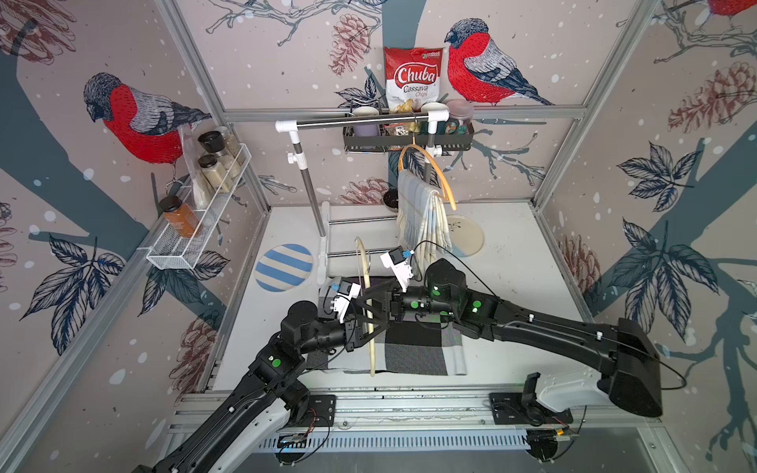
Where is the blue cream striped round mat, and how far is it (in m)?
(281, 267), 1.036 m
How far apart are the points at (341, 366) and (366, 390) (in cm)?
9.5
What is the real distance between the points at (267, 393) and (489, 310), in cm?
43.0
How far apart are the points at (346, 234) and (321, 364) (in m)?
0.491
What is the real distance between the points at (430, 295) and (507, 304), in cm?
14.3
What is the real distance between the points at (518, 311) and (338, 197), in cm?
91.8
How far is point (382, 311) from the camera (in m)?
0.594
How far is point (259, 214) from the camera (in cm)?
126.6
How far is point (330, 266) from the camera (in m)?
1.042
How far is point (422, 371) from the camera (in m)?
0.803
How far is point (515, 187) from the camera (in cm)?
125.8
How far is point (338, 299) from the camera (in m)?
0.643
